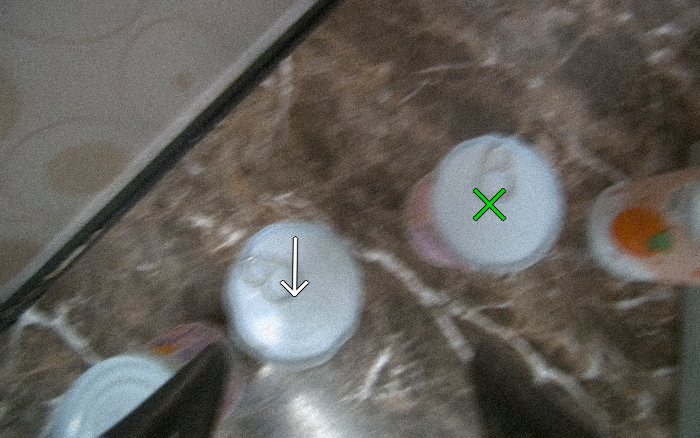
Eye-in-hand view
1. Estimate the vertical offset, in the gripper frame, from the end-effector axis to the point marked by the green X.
Up: 31 mm
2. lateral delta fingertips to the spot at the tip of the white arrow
Left: 28 mm
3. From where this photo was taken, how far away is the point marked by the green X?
142 mm
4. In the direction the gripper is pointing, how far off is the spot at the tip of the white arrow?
44 mm
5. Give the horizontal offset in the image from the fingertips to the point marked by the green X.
Right: 84 mm
